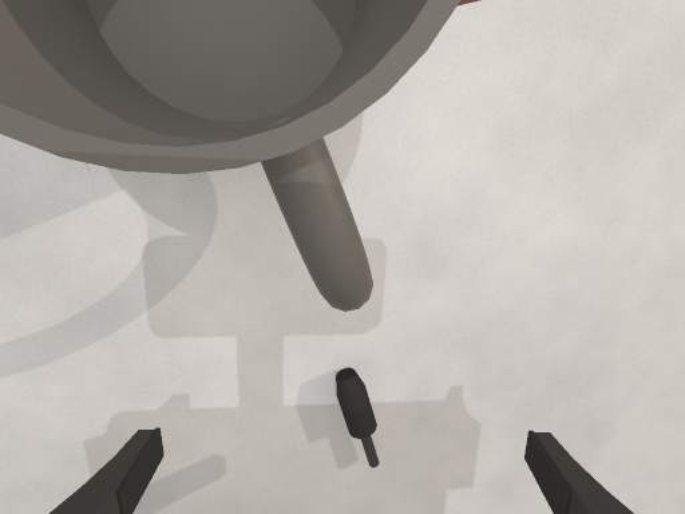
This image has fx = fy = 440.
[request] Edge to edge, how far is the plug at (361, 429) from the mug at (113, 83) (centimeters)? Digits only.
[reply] 5
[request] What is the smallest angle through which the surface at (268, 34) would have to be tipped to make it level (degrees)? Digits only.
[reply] 0
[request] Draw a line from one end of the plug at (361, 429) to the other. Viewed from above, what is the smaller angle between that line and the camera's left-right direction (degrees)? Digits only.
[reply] 75
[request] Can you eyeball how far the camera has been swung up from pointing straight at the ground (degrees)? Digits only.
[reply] 21
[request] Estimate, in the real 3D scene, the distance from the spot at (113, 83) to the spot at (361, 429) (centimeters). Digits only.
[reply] 13
